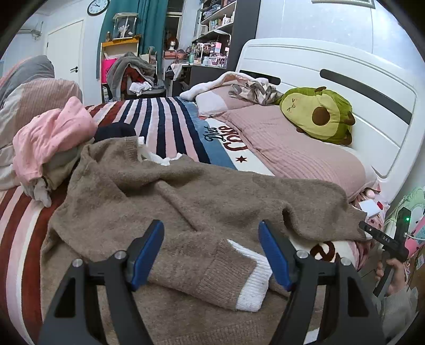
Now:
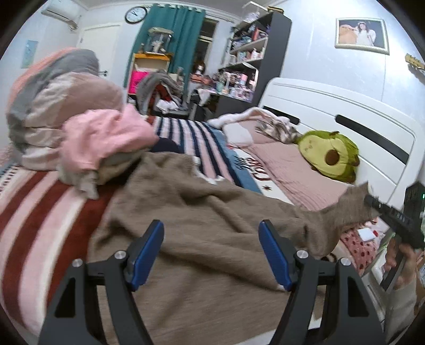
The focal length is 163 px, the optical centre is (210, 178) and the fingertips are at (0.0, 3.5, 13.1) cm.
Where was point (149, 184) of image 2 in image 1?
[87, 180]
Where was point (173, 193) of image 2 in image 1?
[111, 186]
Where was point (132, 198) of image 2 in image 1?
[71, 201]
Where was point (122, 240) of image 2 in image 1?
[65, 250]
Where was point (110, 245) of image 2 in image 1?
[58, 255]
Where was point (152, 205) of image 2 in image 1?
[91, 205]
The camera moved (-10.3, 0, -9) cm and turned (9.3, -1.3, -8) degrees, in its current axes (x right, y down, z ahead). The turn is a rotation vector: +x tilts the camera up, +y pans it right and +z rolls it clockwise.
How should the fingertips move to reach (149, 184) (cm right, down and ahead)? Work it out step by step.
Match in image 1: (87, 180)
Lens distortion: too large to triangulate
Depth by eye ≈ 34.8 cm
Right of the camera ≈ -13.6 cm
Down from the camera ≈ 1.1 cm
Offset = (right, down, depth) - fingertips = (-13.6, 1.1, 34.8) - (0.0, 3.5, 13.1) = (-13.6, -2.4, 21.7) cm
Between the fingers? no
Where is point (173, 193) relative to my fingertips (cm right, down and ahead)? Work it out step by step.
Match in image 1: (111, 186)
Lens distortion: too large to triangulate
Depth by eye ≈ 36.4 cm
Right of the camera = (x - centre x) × depth / focal length = (173 - 210) × 36.4 / 163 = -8.3 cm
Down from the camera = (y - centre y) × depth / focal length = (193 - 178) × 36.4 / 163 = 3.3 cm
Offset = (right, down, depth) - fingertips = (-8.3, 3.3, 36.4) - (0.0, 3.5, 13.1) = (-8.3, -0.2, 23.3) cm
Between the fingers? no
